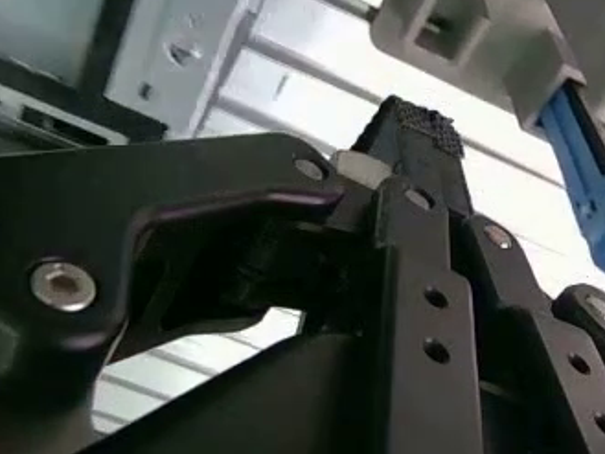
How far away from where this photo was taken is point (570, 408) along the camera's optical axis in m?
0.085

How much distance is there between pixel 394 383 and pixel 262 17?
311 millimetres

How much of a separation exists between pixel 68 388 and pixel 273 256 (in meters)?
0.039

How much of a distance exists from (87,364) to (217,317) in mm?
37

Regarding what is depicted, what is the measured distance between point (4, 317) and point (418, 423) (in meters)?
0.041

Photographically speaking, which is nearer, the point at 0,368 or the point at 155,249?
the point at 0,368

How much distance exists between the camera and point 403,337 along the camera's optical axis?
8.5cm

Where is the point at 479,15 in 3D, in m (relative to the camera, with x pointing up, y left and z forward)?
(0.092, -0.077, 0.308)

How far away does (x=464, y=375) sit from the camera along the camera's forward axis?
3.29 inches

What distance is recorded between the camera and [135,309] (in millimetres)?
98

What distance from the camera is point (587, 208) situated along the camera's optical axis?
258mm

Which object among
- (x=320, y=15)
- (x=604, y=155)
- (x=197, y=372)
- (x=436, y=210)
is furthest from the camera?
(x=197, y=372)

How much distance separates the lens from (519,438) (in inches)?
3.49

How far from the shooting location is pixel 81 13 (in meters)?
0.205

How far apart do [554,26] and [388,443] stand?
316 millimetres

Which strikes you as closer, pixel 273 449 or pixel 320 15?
pixel 273 449

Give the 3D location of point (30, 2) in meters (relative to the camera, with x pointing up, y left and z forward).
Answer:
(0.063, 0.075, 0.205)

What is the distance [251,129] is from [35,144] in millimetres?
192

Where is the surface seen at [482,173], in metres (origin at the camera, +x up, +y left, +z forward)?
(0.030, -0.101, 0.401)

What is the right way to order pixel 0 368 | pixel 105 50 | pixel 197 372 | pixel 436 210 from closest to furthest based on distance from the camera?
pixel 0 368, pixel 436 210, pixel 105 50, pixel 197 372

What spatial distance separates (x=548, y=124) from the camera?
1.042 ft

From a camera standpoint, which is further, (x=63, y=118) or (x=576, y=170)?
(x=576, y=170)

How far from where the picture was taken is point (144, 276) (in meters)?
0.097
